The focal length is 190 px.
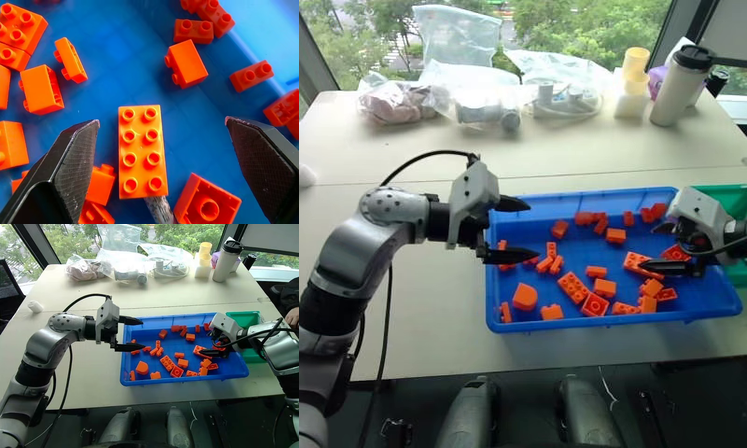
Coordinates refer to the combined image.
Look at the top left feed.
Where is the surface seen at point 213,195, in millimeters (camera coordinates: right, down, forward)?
(41, 51, 113)

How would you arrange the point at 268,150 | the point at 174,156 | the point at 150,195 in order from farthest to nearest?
1. the point at 174,156
2. the point at 150,195
3. the point at 268,150

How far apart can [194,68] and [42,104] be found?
10.7cm

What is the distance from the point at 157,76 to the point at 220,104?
52mm

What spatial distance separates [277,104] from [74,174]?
144 millimetres

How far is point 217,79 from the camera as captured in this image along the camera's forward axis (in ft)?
0.470

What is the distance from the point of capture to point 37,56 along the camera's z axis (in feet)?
0.462

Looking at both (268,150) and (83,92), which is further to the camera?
(83,92)

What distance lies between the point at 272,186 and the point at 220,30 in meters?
0.123

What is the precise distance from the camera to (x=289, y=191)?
0.059 meters

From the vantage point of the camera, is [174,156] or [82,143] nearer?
[82,143]

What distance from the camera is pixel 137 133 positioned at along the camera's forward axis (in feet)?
0.391

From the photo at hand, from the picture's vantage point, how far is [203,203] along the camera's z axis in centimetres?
10.9

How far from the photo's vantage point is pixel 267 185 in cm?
6.8

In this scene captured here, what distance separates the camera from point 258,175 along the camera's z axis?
0.073 m

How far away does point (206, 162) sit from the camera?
132mm

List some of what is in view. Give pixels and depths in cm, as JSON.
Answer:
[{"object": "long eight-stud brick", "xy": [140, 149], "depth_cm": 11.6}, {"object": "slim silver-grey battery", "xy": [157, 210], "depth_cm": 11.1}]

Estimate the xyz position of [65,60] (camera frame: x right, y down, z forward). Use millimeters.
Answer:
(-57, -36, 129)
